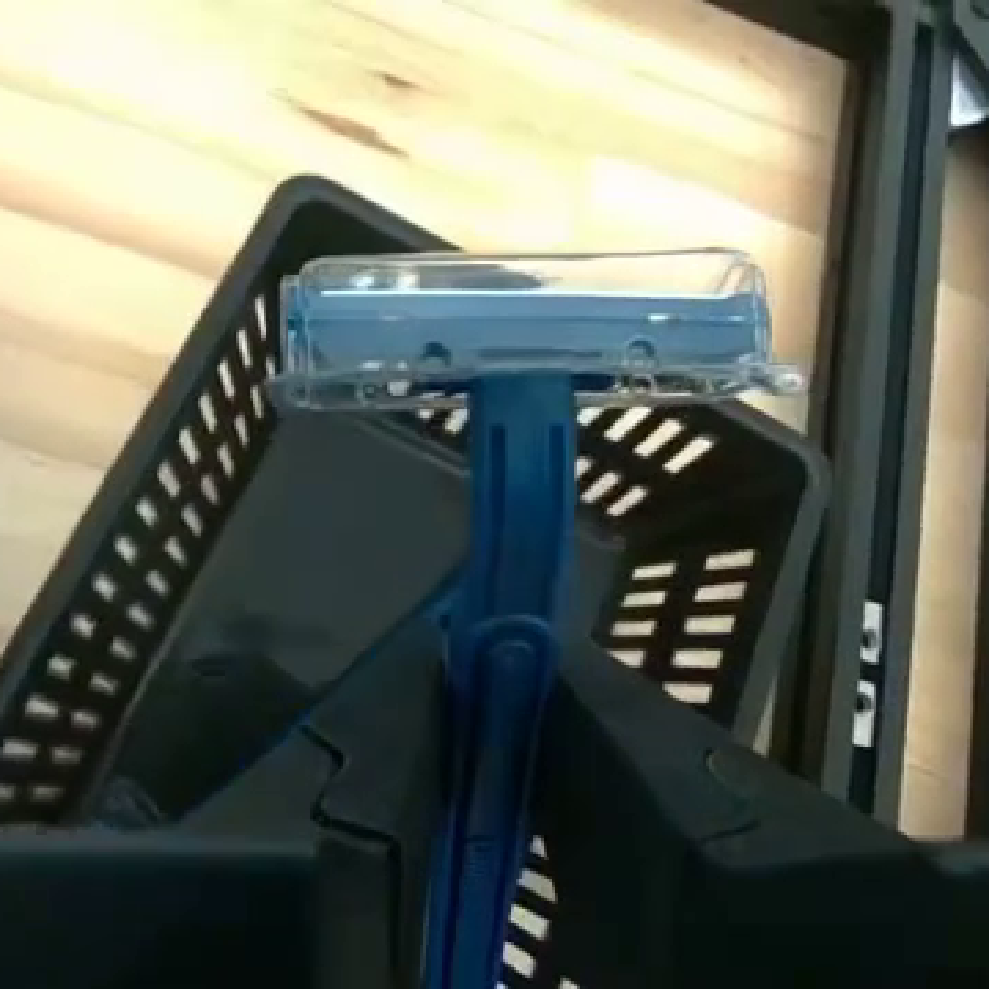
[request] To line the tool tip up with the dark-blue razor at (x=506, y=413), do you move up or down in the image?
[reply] up
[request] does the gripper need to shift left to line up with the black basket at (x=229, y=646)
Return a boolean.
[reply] true
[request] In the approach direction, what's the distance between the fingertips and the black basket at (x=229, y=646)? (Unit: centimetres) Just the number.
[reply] 6.6
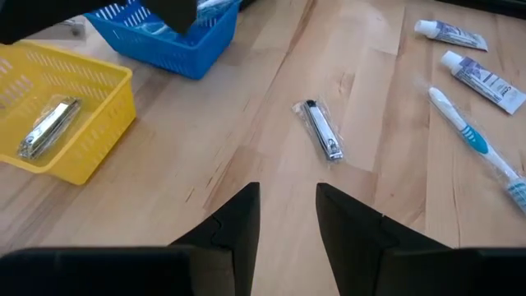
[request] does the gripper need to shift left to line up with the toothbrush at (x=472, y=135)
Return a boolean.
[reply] false
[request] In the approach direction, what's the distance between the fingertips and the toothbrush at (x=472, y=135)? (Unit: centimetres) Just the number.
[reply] 16.9
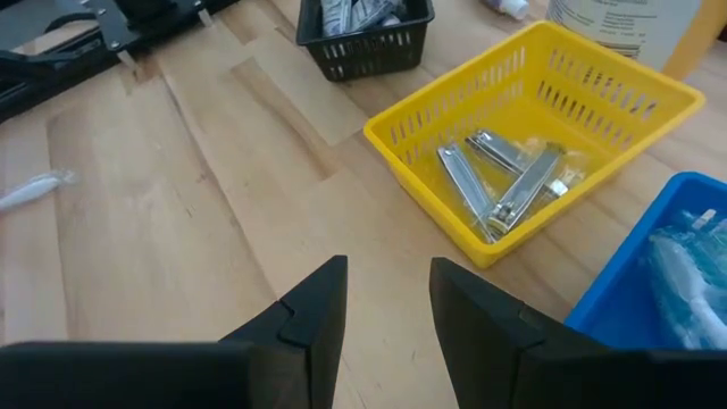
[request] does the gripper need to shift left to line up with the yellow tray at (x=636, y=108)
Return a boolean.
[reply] false
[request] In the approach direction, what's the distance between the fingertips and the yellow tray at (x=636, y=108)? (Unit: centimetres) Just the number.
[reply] 13.4
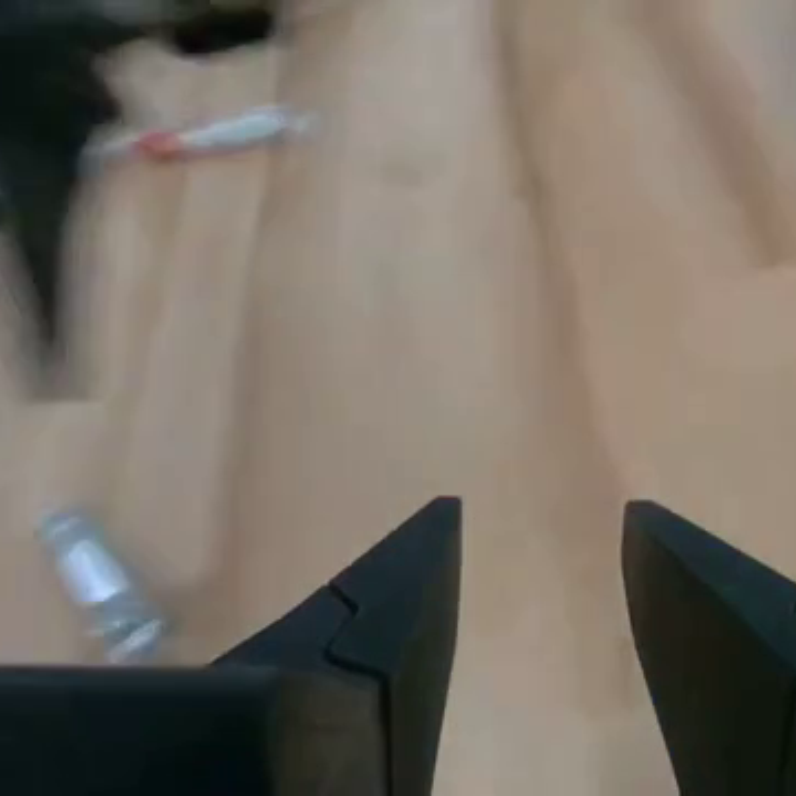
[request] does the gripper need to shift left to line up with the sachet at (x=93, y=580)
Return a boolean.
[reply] true
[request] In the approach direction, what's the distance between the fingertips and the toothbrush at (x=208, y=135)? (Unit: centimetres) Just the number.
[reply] 32.4
